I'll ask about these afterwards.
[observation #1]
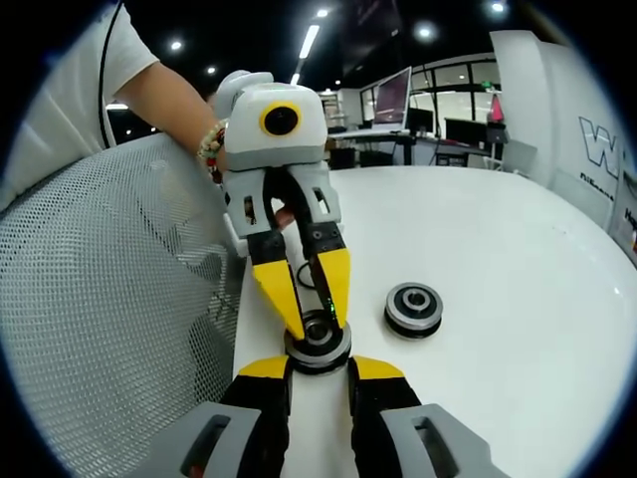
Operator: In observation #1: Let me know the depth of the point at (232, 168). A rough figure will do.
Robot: 13cm
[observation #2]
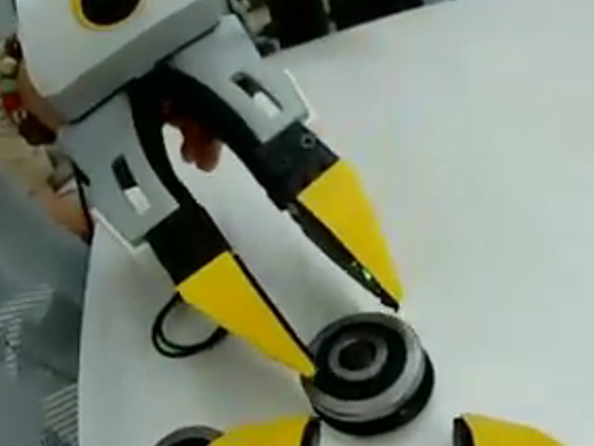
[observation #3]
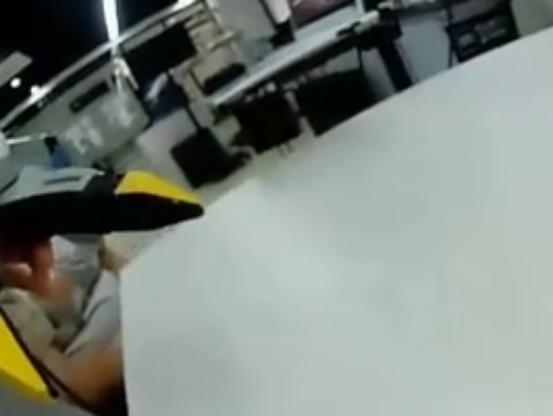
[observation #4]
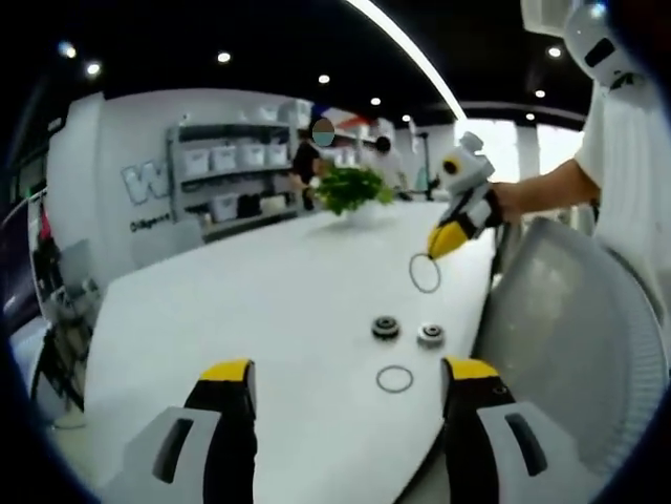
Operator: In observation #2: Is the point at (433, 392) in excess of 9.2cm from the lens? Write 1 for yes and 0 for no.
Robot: 1
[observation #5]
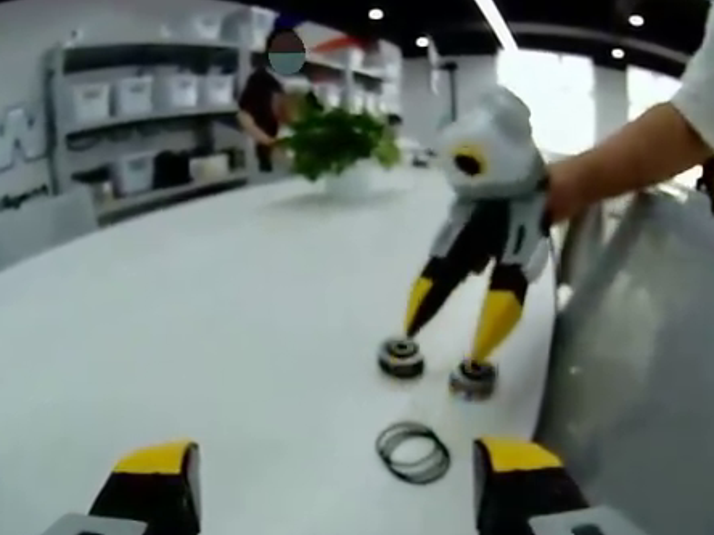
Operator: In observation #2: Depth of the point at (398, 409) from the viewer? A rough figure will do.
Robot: 13cm
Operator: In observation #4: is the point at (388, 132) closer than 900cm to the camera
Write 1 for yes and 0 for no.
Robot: 1
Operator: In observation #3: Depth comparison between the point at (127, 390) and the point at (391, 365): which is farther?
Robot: the point at (127, 390)
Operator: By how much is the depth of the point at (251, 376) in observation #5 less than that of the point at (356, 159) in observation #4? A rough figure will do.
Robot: 332cm
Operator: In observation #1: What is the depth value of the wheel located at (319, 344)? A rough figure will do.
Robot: 11cm
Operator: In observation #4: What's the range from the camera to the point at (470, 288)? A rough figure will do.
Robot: 42cm
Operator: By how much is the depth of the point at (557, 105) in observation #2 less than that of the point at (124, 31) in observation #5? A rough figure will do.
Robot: 149cm
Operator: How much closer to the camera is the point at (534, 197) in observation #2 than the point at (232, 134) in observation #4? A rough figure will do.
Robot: 192cm
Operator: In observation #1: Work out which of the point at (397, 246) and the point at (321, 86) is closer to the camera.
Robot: the point at (397, 246)
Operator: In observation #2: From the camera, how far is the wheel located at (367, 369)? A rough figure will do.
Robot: 13cm
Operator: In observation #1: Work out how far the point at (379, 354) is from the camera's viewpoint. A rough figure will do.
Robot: 12cm
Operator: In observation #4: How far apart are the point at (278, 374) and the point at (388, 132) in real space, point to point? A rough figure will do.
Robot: 502cm
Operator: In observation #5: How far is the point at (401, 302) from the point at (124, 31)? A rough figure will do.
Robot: 299cm
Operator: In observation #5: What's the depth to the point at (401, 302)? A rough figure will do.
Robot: 41cm
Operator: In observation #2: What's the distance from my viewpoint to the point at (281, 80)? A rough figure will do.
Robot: 16cm
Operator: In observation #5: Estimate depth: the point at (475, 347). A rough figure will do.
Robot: 21cm
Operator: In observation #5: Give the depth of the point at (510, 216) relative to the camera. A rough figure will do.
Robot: 24cm
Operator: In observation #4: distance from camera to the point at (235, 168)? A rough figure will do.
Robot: 196cm
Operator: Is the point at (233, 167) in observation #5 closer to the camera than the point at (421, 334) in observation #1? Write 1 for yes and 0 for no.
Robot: 0
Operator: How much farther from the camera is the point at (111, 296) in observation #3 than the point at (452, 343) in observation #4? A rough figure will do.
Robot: 46cm
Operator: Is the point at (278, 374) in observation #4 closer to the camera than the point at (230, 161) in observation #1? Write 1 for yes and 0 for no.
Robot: 0
